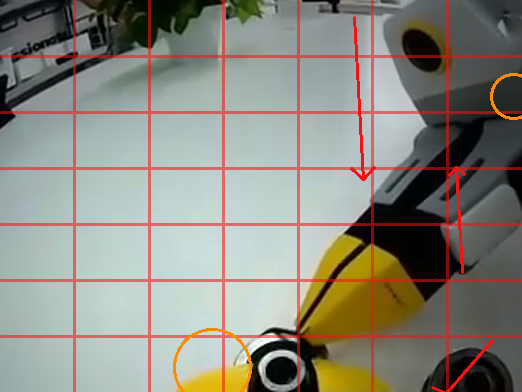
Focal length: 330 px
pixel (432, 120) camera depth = 15.6 cm
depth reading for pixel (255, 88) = 47.0 cm
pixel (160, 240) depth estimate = 22.1 cm
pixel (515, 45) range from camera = 9.3 cm
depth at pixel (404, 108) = 36.9 cm
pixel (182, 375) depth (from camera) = 13.9 cm
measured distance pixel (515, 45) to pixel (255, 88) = 40.6 cm
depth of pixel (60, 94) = 72.3 cm
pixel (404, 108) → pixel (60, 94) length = 81.8 cm
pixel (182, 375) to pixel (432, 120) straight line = 18.6 cm
